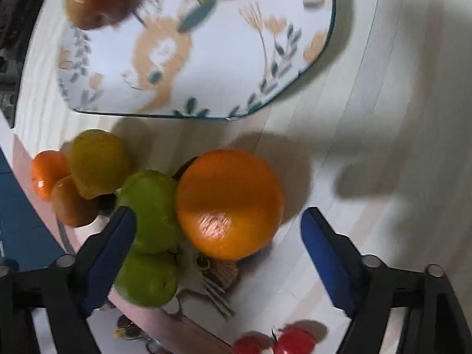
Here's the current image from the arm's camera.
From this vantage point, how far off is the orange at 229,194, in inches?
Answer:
4.9 inches.
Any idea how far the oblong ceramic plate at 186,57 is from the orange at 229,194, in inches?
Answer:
4.3 inches.
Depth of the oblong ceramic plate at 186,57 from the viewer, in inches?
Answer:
7.0 inches.
